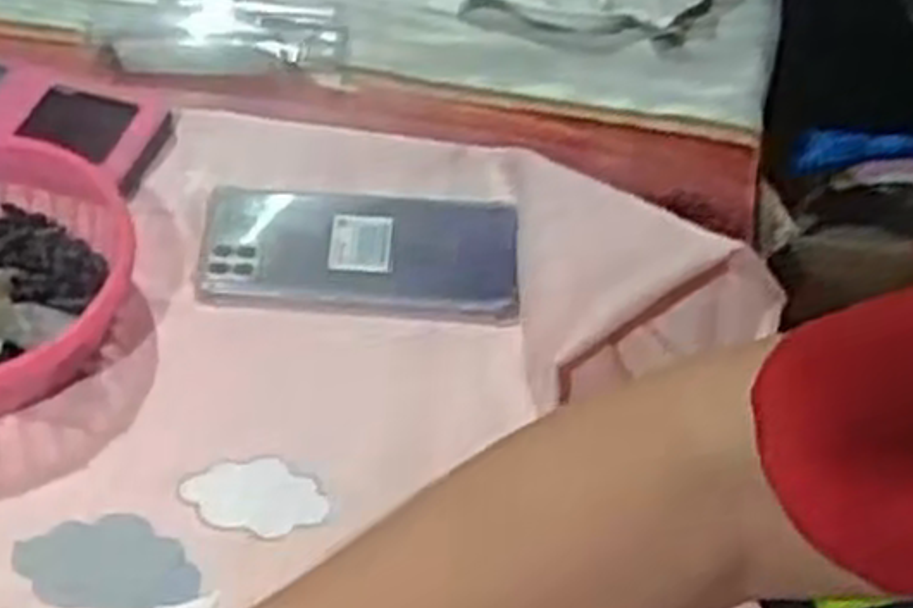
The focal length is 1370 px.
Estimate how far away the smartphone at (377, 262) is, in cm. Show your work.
Opposite edges: (201, 245), (517, 264)
Physical span parallel to the image plane ≈ 16.2 cm
Span in pixels = √((517 − 201)² + (264 − 245)²) = 317 px
Depth = focal length × physical span / span in pixels = 1370 × 16.2 / 317 = 70.0 cm
